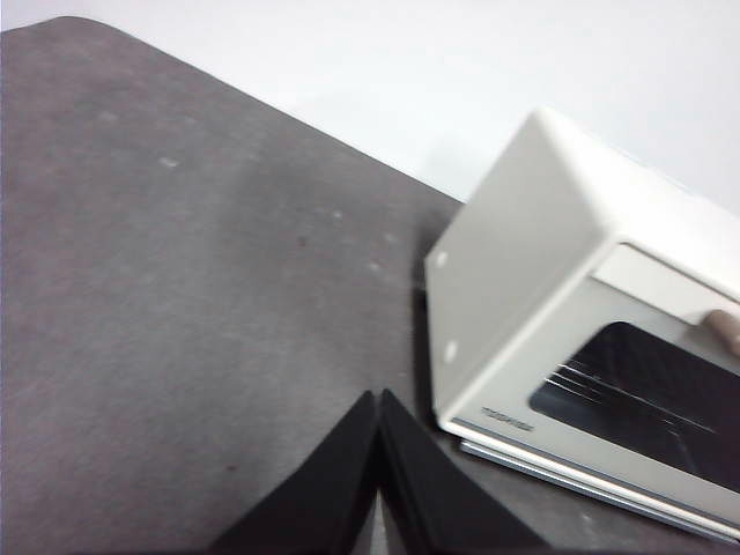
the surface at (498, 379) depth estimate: 13.2 inches
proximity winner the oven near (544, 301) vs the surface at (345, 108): The oven near (544, 301)
